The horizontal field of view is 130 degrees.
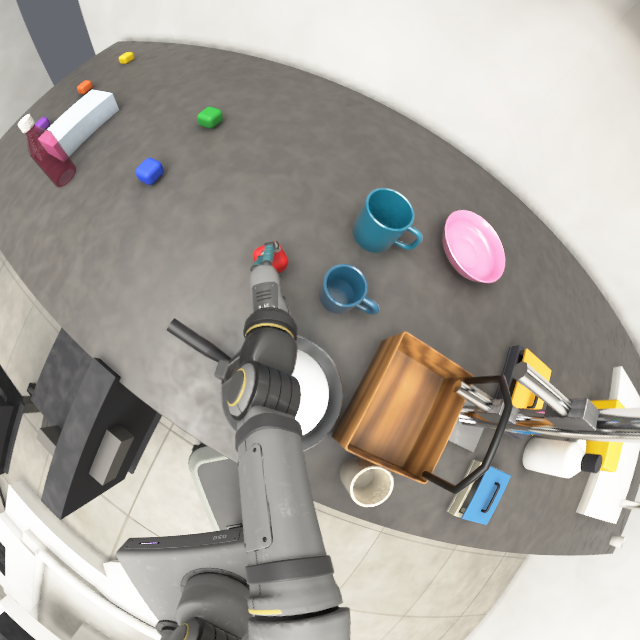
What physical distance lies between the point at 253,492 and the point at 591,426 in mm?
349

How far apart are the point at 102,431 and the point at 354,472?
45.5 cm

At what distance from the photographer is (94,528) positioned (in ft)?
2.929

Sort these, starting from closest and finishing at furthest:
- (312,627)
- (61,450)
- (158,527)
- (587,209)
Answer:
(312,627), (61,450), (587,209), (158,527)

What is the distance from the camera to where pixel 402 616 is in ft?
3.424

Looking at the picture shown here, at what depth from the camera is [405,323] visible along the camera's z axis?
50.0 centimetres

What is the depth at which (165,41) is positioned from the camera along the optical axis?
0.615m

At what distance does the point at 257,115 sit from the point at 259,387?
64.9 centimetres

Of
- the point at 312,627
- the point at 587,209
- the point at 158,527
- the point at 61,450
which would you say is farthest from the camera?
the point at 158,527

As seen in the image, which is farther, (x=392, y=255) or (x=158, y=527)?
(x=158, y=527)

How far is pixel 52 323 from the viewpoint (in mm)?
1092

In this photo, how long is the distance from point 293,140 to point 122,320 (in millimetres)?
519

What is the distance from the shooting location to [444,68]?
1.517 feet

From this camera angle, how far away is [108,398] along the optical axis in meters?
0.372

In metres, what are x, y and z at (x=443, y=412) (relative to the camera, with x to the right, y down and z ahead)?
(0.209, 0.156, 0.428)

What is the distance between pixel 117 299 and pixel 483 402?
2.044 feet

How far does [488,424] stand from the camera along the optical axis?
38.6 cm

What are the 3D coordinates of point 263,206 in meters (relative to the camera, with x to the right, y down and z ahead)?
(-0.108, -0.217, 0.501)

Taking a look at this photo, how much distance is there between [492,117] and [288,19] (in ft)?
2.111

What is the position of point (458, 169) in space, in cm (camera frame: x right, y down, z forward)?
(37.8, -41.1, 62.9)

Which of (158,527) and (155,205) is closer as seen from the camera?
(155,205)

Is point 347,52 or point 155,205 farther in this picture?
point 347,52

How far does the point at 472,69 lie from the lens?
0.424m
